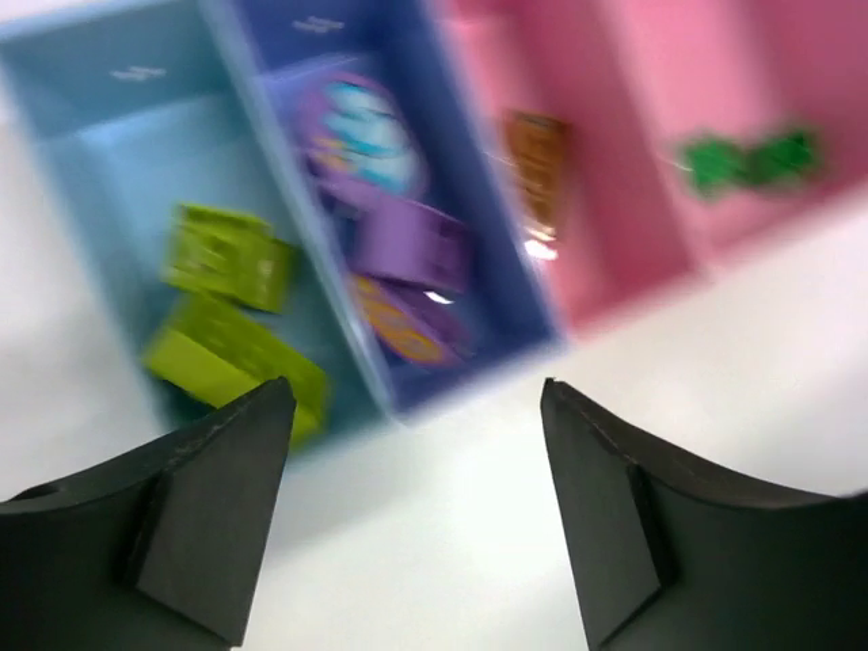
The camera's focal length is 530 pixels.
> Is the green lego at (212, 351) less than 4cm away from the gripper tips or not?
No.
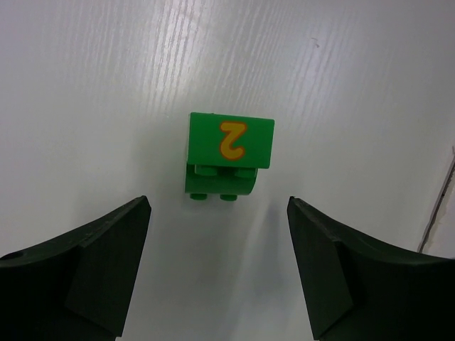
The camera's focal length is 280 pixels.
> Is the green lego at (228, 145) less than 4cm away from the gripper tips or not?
No.
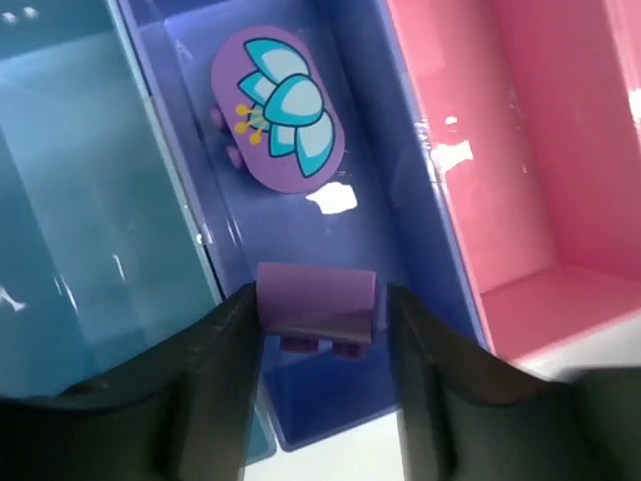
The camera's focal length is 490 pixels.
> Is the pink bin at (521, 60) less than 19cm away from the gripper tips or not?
Yes.
